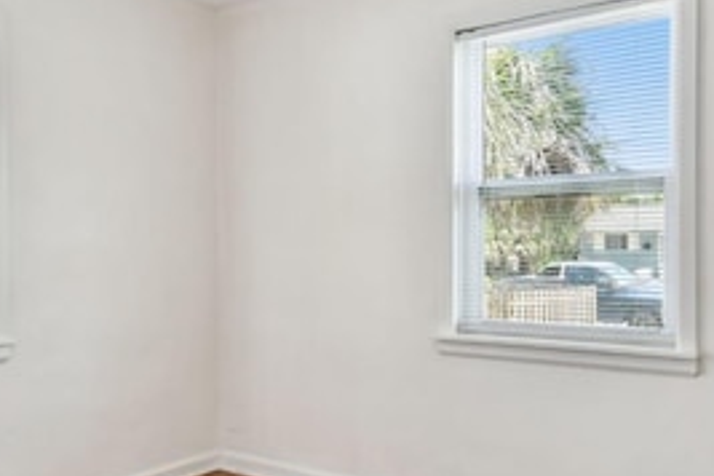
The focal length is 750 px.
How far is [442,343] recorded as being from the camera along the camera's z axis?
341cm

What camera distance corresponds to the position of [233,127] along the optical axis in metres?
4.28

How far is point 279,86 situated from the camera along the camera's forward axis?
4.06 meters

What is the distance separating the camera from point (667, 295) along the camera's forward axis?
2.81 m

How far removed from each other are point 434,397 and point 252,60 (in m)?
2.08

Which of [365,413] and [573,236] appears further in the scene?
[365,413]

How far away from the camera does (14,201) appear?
349 cm

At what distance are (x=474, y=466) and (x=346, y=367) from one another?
831mm

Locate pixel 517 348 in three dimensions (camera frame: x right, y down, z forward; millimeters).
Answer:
(693, 475, 3147)

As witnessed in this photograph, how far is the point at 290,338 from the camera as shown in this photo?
13.1ft

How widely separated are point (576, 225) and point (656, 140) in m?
0.48

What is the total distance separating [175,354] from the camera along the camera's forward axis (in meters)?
4.13

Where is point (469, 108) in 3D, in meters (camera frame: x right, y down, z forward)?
(0.53, -0.60, 3.43)

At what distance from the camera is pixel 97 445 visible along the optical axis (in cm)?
377

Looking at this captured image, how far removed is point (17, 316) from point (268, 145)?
4.82 feet

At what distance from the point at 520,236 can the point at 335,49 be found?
1369 mm

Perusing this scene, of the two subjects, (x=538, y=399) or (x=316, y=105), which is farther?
(x=316, y=105)

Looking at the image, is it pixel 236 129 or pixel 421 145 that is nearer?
pixel 421 145

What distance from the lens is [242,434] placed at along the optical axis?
4.21 metres

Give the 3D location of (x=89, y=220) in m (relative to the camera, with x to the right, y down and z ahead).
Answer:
(-1.27, -0.08, 3.76)

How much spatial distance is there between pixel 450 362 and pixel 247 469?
146 cm
